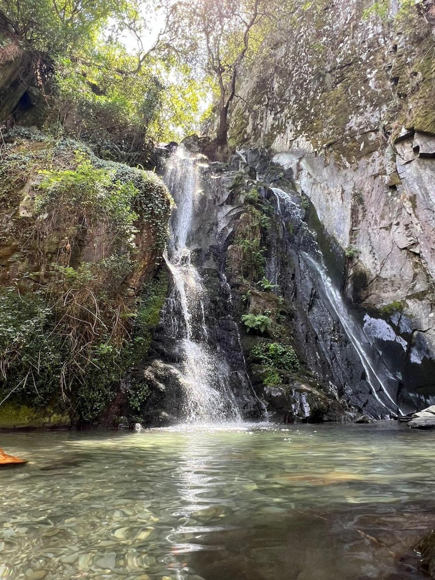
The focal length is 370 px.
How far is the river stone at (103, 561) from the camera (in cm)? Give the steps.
Edge pixels: (93, 560), (115, 560)
True span ≈ 10.6 cm
Span in the image = 115 − 93 = 22 px
Depth = focal length × true span ÷ span in the image = 370 × 10.6 ÷ 22 = 178.3 cm
